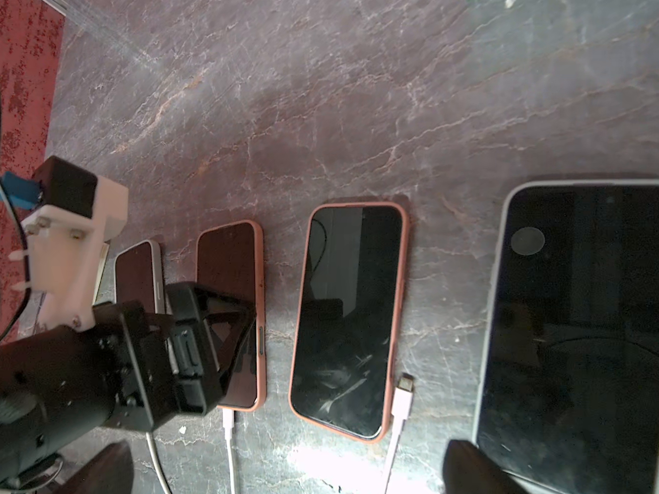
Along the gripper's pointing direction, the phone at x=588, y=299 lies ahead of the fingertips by 85 mm.
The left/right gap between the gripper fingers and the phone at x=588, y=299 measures 154 mm right.
